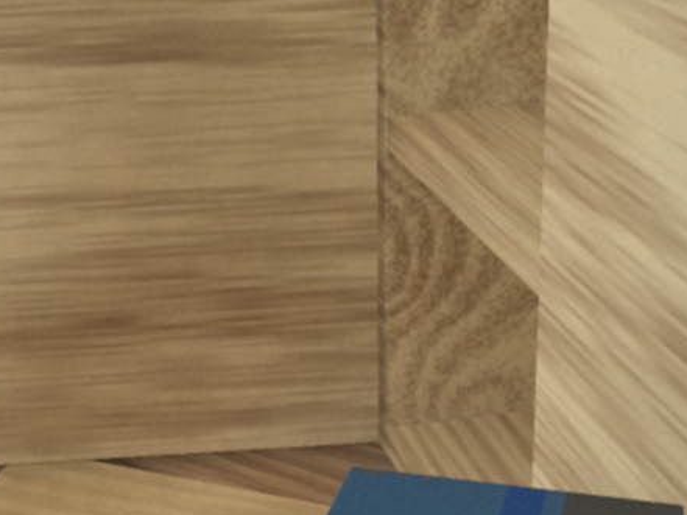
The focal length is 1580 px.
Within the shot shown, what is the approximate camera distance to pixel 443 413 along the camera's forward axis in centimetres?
76.7

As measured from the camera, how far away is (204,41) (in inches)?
27.18

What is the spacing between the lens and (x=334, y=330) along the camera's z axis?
2.453 feet

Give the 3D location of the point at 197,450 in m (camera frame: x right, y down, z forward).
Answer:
(-0.071, 0.094, 0.761)

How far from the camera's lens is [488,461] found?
28.76 inches

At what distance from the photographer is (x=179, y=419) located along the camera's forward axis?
0.754 metres

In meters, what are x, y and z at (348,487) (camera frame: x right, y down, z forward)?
(0.001, 0.050, 0.344)

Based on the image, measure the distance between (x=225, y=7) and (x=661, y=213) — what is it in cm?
32.0

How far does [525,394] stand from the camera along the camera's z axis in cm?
77.6

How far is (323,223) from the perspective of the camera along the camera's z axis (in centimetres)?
72.8

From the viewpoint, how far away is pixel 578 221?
46.5cm

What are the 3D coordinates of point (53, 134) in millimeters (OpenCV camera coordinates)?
(-129, -55, 697)

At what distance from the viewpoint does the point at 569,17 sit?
45.6 centimetres
